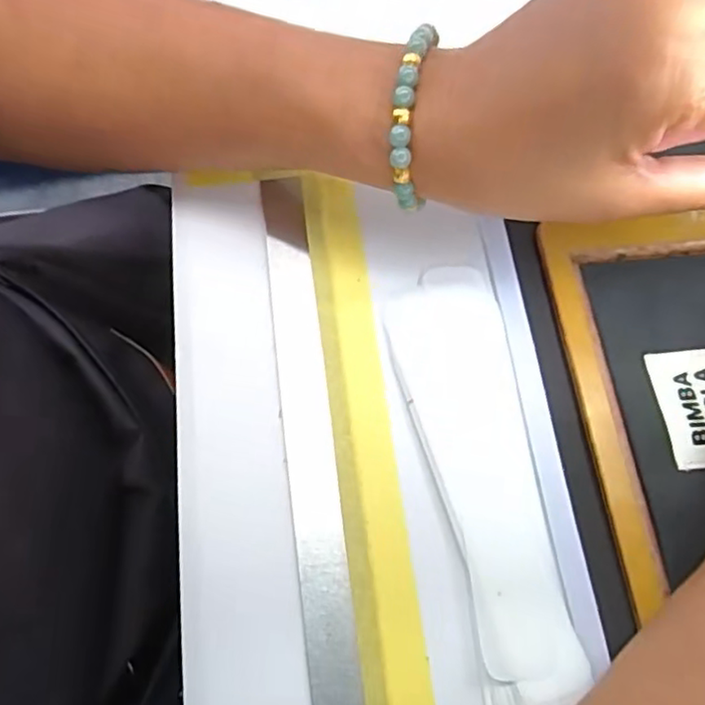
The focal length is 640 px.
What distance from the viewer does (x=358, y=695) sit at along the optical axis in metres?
0.218

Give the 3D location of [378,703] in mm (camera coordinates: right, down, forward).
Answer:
(9, 122, 217)

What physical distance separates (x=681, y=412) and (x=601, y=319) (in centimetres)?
4.9

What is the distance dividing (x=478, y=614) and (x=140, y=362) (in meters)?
0.227

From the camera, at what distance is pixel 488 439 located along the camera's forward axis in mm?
257

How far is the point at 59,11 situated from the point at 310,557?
0.761 ft

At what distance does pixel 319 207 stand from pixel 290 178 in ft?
0.064

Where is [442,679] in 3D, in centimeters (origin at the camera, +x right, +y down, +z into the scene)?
(3.2, 11.6, 22.2)

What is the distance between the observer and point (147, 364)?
35.9 centimetres

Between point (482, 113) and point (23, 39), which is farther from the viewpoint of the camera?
point (23, 39)

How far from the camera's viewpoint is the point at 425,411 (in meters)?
0.258

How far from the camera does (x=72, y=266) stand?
0.402 meters

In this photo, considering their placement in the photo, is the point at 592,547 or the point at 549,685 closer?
the point at 549,685

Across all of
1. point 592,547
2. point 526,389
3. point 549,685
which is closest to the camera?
point 549,685

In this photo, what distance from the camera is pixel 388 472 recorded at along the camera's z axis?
24.9cm

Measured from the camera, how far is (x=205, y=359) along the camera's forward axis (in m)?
0.266

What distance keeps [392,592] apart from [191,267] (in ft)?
0.527

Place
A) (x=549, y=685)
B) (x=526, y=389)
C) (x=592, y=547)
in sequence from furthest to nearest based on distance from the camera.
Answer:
(x=526, y=389)
(x=592, y=547)
(x=549, y=685)

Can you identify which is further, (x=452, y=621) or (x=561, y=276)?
(x=561, y=276)

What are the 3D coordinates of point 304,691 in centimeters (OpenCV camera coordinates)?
(-1.7, 11.9, 21.7)

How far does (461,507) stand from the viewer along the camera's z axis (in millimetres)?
243

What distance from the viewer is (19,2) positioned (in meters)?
0.254

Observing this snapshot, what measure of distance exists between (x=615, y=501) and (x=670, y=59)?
0.151m
